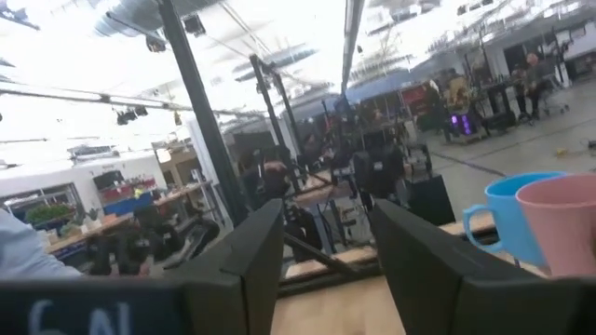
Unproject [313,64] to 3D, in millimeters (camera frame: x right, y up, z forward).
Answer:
(259, 1667, 4944)

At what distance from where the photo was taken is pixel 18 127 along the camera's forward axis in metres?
3.862

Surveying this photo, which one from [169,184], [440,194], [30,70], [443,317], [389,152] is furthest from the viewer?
[169,184]

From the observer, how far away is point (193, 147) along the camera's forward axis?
4.988 metres

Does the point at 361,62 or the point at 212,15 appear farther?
the point at 361,62

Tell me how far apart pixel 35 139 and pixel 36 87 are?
1037mm

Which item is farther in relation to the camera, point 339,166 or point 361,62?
point 361,62

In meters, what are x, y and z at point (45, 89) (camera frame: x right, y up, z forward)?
(-2.822, 0.868, 3.378)

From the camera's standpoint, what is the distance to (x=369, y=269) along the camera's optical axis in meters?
0.741

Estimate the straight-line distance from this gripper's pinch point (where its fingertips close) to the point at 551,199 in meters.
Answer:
0.319

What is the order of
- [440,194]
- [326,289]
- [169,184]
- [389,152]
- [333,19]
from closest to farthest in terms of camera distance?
[389,152]
[326,289]
[440,194]
[333,19]
[169,184]

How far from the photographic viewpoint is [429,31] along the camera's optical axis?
4825mm

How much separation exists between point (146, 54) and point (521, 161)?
4605 millimetres

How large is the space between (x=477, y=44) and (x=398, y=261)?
18.910 feet

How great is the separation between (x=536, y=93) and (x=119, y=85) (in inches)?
237.51

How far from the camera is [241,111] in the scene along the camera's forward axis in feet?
15.412

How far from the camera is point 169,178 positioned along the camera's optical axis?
491.8 centimetres

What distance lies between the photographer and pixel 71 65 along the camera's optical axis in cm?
327.0

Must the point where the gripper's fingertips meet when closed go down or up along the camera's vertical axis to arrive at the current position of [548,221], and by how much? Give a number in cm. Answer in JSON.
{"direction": "down", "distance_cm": 2.8}

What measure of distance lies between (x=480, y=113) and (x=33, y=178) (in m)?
6.447

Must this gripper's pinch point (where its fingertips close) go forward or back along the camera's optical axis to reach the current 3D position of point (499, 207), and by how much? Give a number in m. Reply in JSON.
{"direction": "forward", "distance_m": 0.241}

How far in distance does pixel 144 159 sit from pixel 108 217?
1607mm

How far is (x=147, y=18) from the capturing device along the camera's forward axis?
2.545 meters

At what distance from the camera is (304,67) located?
4.946m

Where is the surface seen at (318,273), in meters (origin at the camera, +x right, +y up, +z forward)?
(0.055, -0.280, 0.806)

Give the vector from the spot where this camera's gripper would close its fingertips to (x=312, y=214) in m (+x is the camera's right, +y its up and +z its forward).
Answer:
(0.091, -0.300, 1.954)
